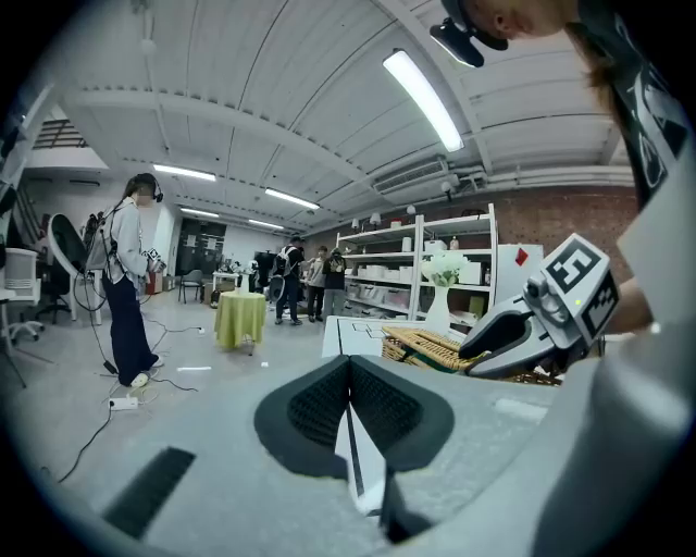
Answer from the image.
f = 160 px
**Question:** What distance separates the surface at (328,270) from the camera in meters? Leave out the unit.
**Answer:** 2.83

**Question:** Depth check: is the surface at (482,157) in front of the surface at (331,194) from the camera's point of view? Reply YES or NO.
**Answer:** YES

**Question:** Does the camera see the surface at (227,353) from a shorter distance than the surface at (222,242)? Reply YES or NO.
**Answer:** YES

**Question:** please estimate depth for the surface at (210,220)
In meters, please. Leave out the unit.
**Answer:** 4.59

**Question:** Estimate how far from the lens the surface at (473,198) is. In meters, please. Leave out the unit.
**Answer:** 2.27

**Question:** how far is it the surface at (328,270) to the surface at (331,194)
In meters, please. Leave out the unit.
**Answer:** 2.04

